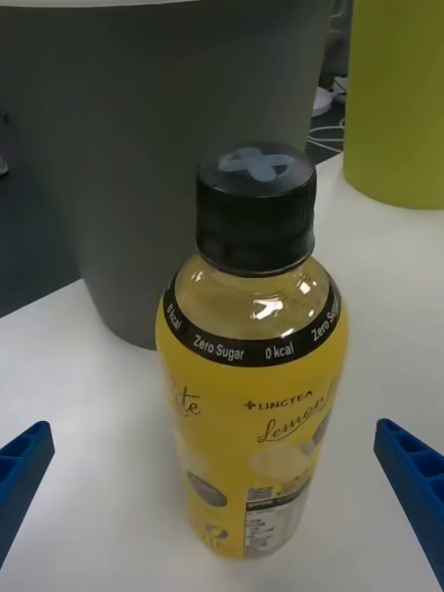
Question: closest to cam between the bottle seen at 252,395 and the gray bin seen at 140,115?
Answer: bottle

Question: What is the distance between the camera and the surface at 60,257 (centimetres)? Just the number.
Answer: 170.8

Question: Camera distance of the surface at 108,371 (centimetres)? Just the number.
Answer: 32.3

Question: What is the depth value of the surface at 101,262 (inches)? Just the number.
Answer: 10.9

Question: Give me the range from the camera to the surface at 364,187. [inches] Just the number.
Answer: 19.1

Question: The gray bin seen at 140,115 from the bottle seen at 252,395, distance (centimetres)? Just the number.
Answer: 13.6

